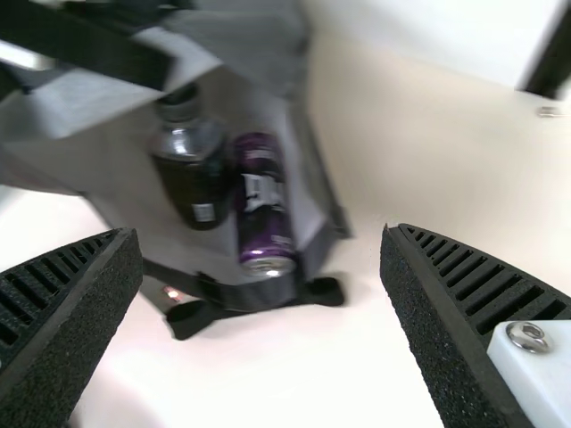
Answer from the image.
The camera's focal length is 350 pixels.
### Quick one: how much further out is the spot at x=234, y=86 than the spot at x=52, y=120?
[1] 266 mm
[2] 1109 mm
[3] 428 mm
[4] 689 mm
1

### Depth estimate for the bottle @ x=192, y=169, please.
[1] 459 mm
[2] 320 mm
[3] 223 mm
2

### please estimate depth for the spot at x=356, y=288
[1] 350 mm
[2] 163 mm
1

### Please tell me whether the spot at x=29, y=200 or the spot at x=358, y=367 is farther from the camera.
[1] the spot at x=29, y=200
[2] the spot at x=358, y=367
1

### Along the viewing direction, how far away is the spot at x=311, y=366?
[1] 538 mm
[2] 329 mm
2

